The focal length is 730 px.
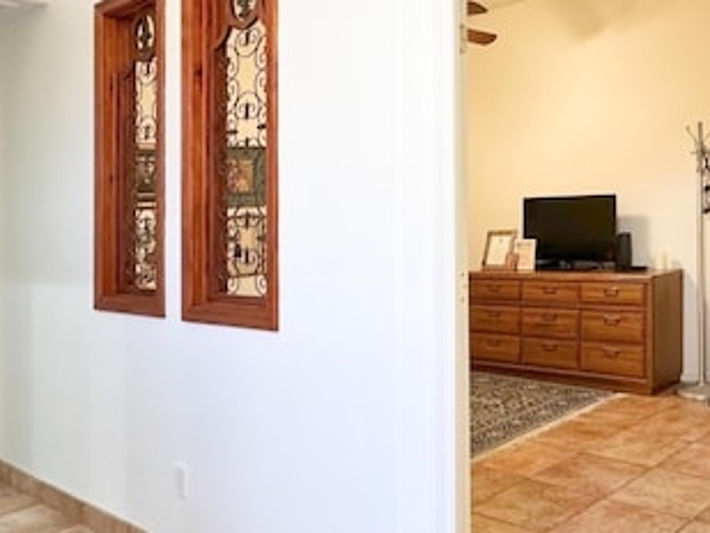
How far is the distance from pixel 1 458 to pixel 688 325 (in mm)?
4305

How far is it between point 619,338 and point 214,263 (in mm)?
3105

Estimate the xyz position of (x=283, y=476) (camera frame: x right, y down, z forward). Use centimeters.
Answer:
(-21, 64, 233)

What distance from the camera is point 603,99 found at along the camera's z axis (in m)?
5.41

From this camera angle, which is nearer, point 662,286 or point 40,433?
point 40,433

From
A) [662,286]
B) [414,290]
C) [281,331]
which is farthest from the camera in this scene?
[662,286]

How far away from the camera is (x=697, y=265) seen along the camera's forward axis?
490cm

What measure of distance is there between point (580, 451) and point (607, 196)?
2.20 meters

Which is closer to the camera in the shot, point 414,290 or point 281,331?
point 414,290

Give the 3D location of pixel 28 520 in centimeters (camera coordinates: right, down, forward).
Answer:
(-141, 112, 355)

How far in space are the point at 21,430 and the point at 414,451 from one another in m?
2.71

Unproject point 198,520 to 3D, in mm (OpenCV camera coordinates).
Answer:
(-529, 891, 2724)

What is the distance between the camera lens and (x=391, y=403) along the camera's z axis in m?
1.97

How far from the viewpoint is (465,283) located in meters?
2.00

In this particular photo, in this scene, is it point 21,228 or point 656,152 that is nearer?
point 21,228

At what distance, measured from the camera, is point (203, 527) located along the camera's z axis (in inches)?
106

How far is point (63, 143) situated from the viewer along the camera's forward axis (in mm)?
3535

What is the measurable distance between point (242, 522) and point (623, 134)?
13.5 ft

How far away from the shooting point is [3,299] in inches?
161

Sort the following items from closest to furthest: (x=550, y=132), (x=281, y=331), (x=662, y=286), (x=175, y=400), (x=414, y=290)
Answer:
(x=414, y=290) → (x=281, y=331) → (x=175, y=400) → (x=662, y=286) → (x=550, y=132)

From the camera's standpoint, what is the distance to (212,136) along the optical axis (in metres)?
2.71

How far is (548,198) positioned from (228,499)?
380 centimetres

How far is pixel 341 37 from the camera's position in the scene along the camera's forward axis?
6.85ft
